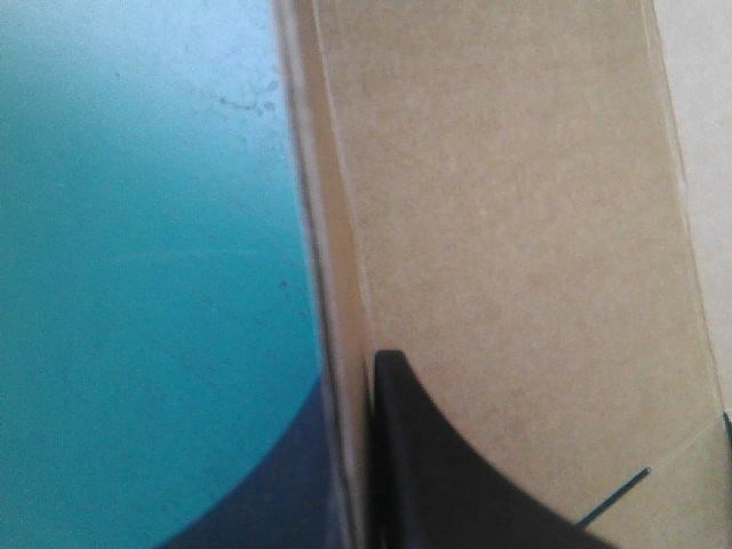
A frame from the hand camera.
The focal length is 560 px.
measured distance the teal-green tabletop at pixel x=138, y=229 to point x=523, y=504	31.5 centimetres
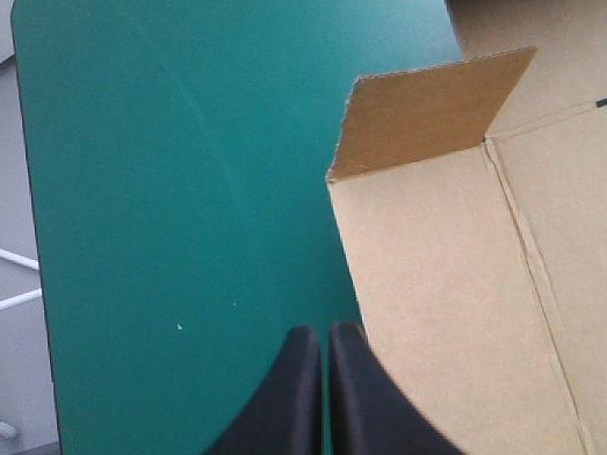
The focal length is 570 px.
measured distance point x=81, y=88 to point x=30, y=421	123.2 centimetres
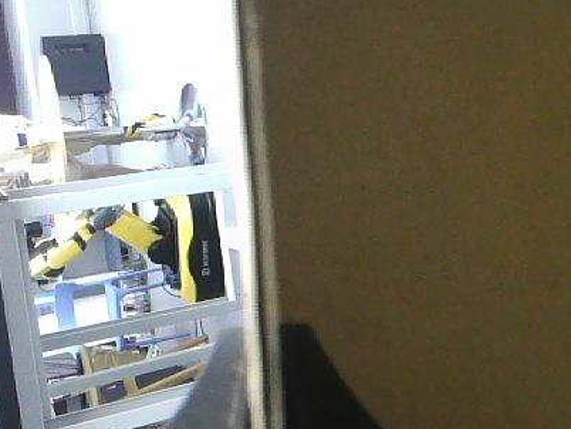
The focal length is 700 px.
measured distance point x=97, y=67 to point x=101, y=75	6.7 centimetres
